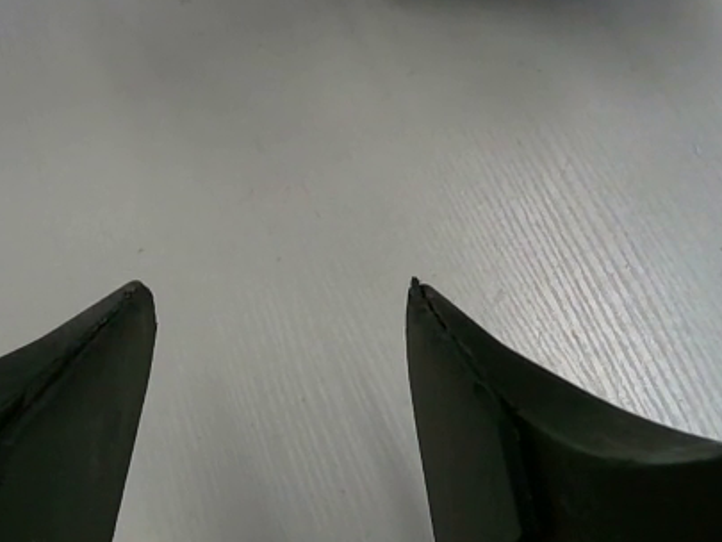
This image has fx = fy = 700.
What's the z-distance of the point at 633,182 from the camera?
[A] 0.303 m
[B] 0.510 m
A
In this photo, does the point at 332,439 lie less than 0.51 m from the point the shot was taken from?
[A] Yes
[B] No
A
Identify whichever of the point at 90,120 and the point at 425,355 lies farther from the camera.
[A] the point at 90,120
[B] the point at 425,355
A
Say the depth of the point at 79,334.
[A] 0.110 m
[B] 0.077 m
A
